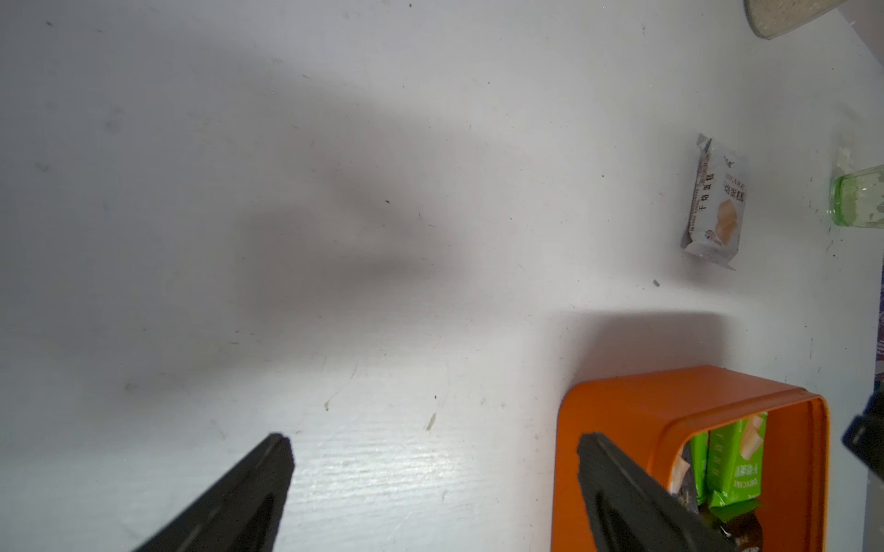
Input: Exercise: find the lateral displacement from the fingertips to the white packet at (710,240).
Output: 7.9 in to the right.
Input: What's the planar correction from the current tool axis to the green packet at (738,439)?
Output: 8.0 in to the right; 4.0 in down.
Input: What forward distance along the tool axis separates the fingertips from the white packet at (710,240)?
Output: About 5.9 in.
